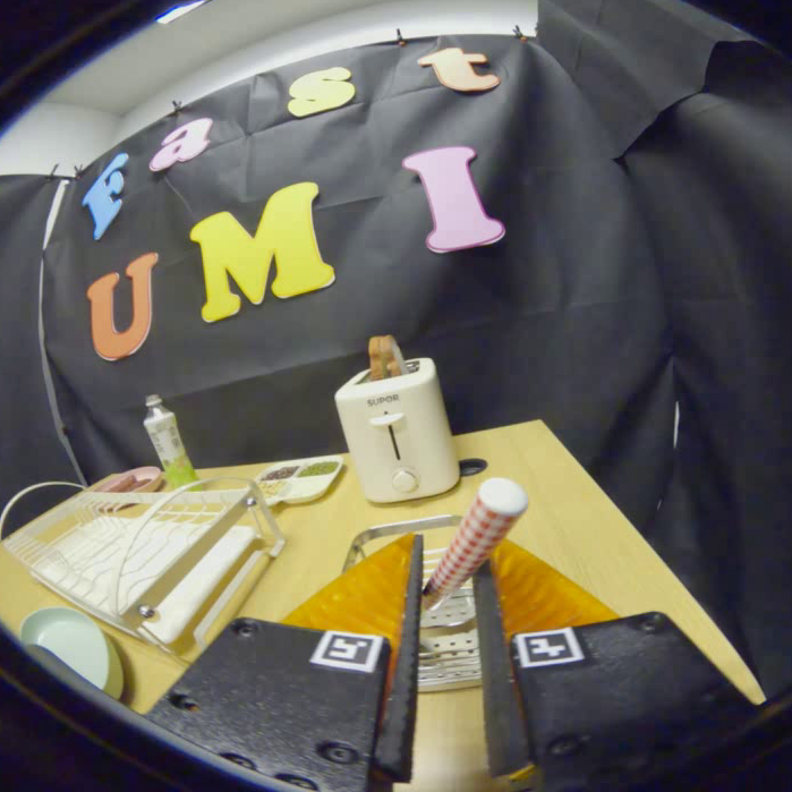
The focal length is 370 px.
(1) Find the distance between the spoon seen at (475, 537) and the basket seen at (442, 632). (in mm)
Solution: Best guess: 165 millimetres.
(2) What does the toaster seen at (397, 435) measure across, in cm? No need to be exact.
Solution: My estimate is 12 centimetres.
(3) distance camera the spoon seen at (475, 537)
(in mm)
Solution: Close to 88 millimetres.
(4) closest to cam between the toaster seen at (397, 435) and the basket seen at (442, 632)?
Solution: The basket, I think.
